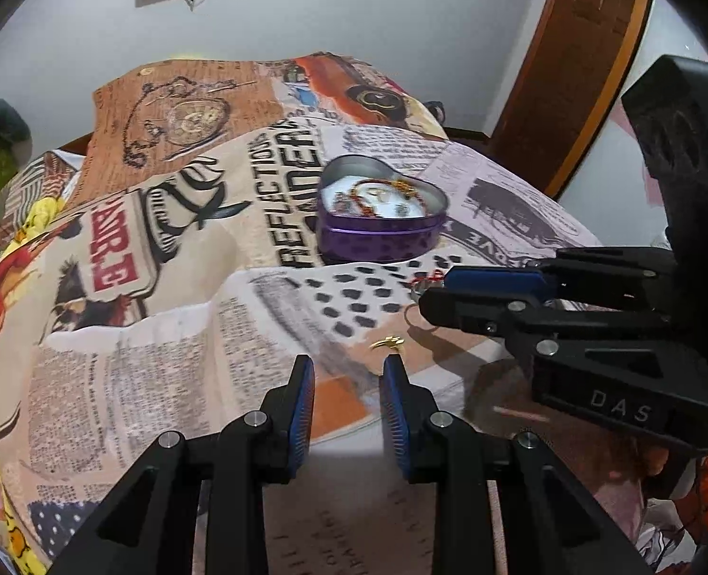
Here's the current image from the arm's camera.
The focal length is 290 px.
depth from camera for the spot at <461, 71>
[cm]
140.9
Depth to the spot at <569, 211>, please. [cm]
96.7
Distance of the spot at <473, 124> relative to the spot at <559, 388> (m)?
2.361
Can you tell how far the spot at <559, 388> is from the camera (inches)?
2.5
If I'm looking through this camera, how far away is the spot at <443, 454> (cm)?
6.5
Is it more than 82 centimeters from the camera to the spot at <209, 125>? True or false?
false
